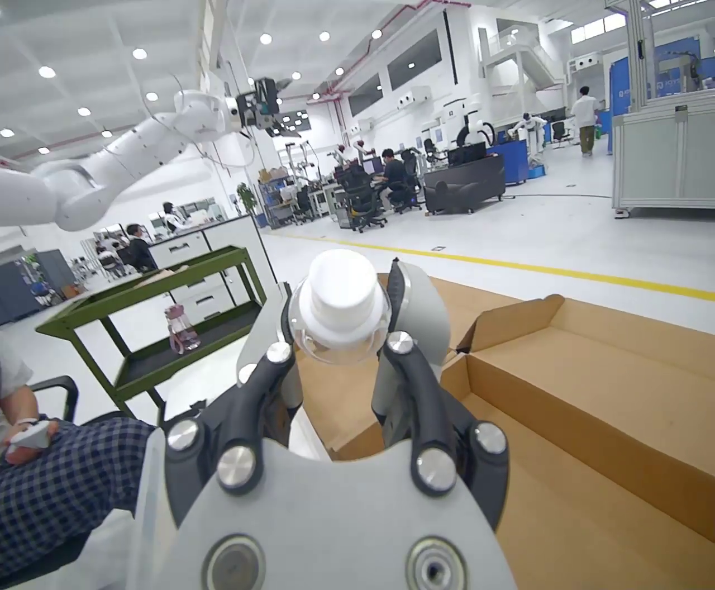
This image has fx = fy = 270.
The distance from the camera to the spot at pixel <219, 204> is 610 centimeters.
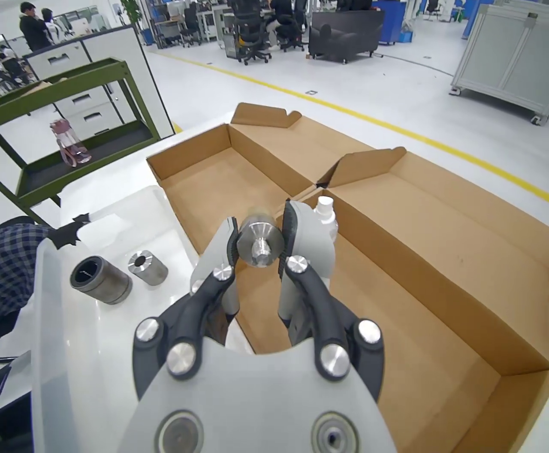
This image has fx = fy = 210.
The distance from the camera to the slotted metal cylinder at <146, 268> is 30 centimeters.
